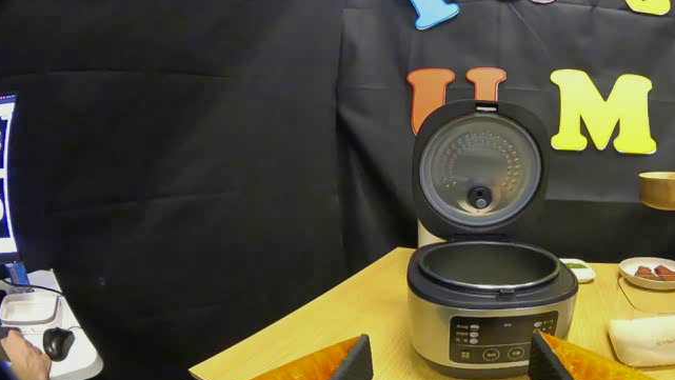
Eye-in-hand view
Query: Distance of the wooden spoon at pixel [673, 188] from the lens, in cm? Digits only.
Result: 24.7
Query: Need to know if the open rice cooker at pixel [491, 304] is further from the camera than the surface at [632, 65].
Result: No
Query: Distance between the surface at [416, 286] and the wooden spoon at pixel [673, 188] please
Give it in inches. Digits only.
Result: 13.7
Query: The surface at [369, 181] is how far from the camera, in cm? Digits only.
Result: 108.3
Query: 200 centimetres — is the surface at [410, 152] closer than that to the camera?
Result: Yes
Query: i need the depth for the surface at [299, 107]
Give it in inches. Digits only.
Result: 39.2
